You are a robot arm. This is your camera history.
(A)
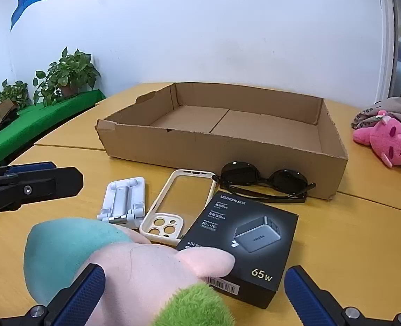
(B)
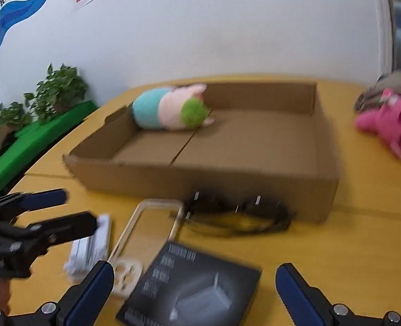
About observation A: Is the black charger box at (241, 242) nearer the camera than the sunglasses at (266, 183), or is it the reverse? The black charger box
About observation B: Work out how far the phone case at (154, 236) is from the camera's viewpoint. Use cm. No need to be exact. ~26 cm
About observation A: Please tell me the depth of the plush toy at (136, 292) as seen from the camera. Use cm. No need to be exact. ~10 cm
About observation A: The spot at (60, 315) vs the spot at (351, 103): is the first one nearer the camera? Yes
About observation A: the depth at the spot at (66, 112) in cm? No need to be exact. ~114 cm
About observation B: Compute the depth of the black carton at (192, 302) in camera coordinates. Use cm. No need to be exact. ~14 cm
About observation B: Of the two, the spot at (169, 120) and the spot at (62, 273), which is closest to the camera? The spot at (62, 273)
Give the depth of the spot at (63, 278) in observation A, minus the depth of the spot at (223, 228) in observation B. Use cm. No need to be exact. -14 cm
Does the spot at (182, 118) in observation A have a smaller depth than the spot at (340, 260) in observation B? No
